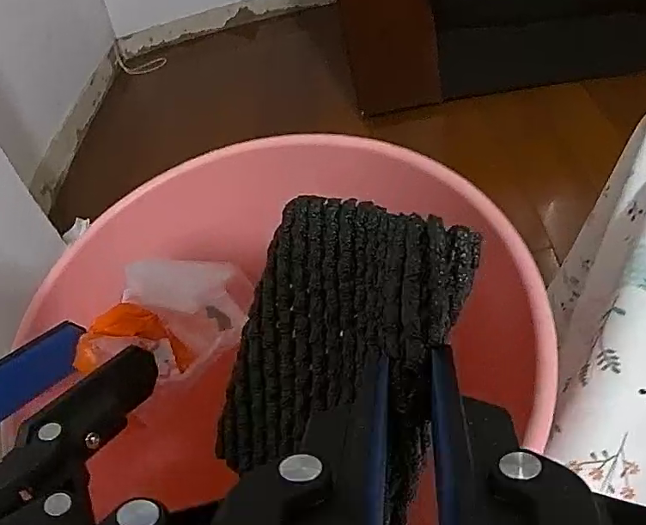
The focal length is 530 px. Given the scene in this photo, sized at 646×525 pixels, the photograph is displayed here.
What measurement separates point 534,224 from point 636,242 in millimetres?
692

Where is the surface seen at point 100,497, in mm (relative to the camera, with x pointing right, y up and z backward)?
(-108, -110, -218)

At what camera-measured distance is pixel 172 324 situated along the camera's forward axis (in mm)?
185

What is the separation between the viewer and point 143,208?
10.08 inches

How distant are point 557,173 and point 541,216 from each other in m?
0.120

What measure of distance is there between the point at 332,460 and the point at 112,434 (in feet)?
0.287

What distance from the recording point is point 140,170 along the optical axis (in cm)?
122.4

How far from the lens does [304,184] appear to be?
263 millimetres

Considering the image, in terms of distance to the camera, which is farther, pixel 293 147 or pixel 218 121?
pixel 218 121

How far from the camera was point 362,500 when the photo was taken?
0.254 ft

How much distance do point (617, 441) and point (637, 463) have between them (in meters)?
0.012

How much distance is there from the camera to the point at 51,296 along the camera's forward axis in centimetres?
22.8

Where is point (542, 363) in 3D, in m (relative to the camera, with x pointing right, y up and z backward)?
(0.067, -0.032, -0.153)

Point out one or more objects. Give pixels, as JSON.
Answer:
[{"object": "black foam net sleeve", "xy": [344, 324]}]

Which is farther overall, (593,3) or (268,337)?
(593,3)

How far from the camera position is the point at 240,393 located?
164 millimetres

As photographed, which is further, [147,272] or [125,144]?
[125,144]

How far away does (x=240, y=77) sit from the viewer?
4.619ft
